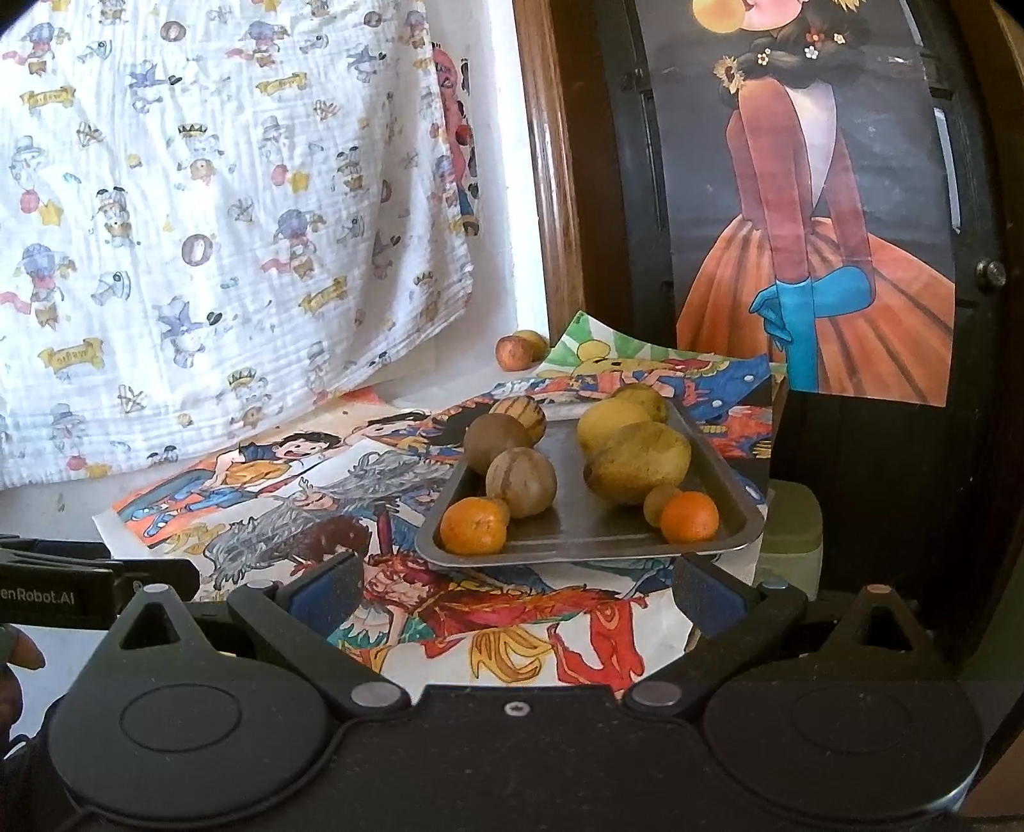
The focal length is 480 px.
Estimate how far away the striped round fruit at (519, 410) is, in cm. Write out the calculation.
True span ≈ 4.6 cm
Endpoints: (504, 399), (545, 430)
Apparent span = sqrt((545 - 504)^2 + (430 - 399)^2) = 51 px
Depth = focal length * true span / apparent span = 480 * 4.6 / 51 = 43.3 cm
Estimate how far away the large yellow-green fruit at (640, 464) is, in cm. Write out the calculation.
True span ≈ 6.1 cm
Endpoints: (608, 500), (672, 430)
Apparent span = sqrt((672 - 608)^2 + (500 - 430)^2) = 95 px
Depth = focal length * true span / apparent span = 480 * 6.1 / 95 = 30.8 cm
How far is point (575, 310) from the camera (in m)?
0.82
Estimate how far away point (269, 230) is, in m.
0.45
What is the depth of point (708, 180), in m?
0.79
